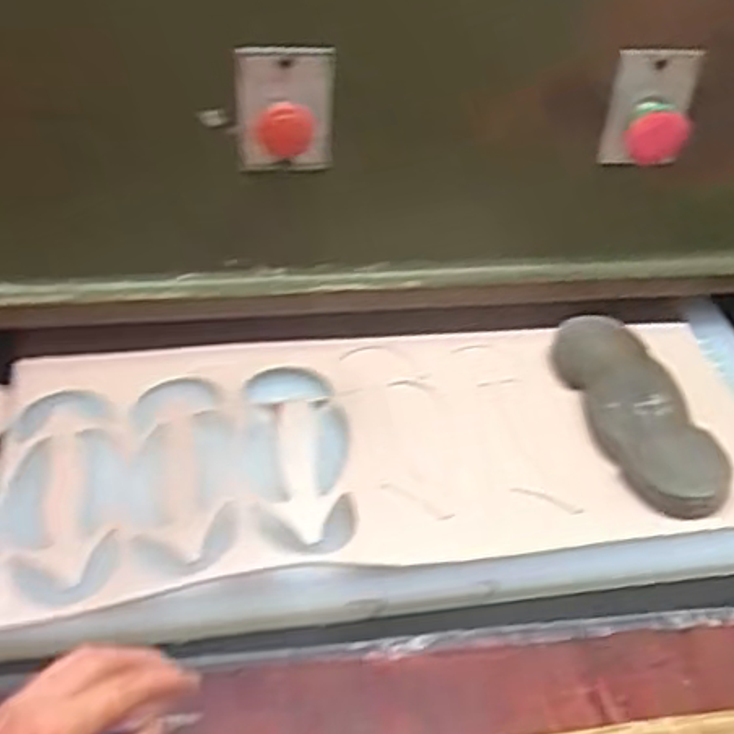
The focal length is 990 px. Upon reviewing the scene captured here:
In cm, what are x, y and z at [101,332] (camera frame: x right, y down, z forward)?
(-20.1, -2.7, 76.0)

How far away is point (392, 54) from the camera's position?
27.35 inches

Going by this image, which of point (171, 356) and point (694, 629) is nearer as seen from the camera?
point (694, 629)

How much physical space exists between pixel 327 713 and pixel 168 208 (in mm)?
371

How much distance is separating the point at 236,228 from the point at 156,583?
0.923 feet

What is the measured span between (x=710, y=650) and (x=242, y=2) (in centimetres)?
51.4

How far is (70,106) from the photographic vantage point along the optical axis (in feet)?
2.163

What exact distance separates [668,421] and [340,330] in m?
0.266

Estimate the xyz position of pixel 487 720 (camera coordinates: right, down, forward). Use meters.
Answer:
(0.074, 0.215, 0.602)

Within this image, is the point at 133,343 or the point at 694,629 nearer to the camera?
the point at 694,629

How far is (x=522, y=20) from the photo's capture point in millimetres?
670

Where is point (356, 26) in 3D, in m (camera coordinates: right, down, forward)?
(-0.007, -0.234, 0.675)

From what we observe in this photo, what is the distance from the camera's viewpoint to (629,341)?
0.796m

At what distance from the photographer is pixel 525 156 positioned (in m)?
0.760

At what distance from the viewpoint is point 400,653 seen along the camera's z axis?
2.043ft

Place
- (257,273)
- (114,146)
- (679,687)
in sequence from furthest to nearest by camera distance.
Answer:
(257,273) > (114,146) > (679,687)

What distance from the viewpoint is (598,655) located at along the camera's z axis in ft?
2.060

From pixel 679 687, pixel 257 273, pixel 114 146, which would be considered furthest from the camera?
pixel 257 273

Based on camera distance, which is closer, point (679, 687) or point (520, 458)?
point (679, 687)

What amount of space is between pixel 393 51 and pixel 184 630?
41.4 centimetres

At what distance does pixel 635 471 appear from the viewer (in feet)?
2.308

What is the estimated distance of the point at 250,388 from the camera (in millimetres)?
742

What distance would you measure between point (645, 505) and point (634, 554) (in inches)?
1.57
